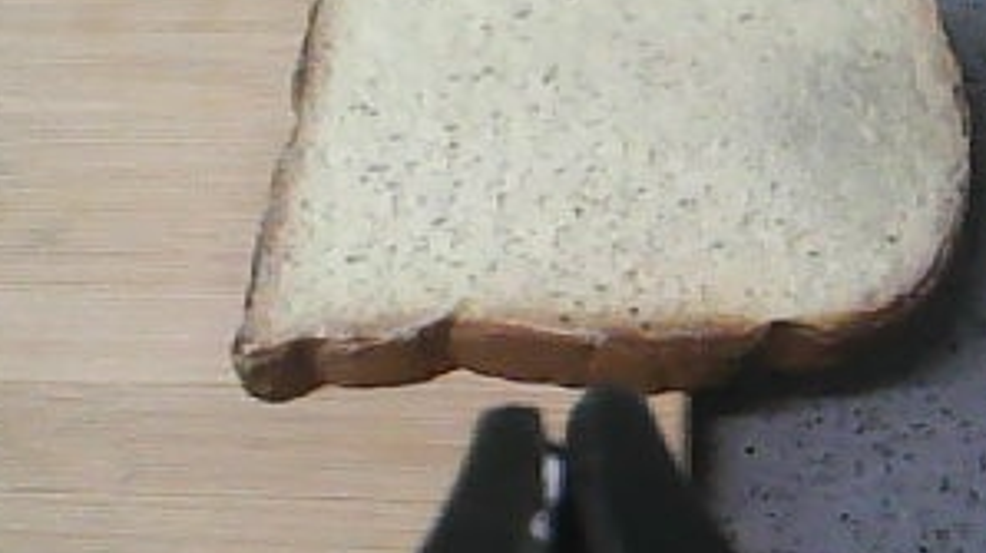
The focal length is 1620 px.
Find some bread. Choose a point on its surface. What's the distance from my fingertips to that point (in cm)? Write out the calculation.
Where the fingertips would meet: pixel (590, 525), depth ≈ 11.7 cm
Bread: pixel (650, 157), depth ≈ 32.1 cm
Forward = object depth - fingertip depth = 32.1 - 11.7 = 20.4 cm
Right of the fingertips ≈ 1.7 cm
Down from the fingertips ≈ -1.6 cm
Total distance = √(forward² + right² + down²) = √(20.4² + 1.7² + (-1.6)²) = 20.5 cm
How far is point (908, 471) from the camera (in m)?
0.308
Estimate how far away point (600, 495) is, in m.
0.096
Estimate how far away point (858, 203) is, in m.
0.310
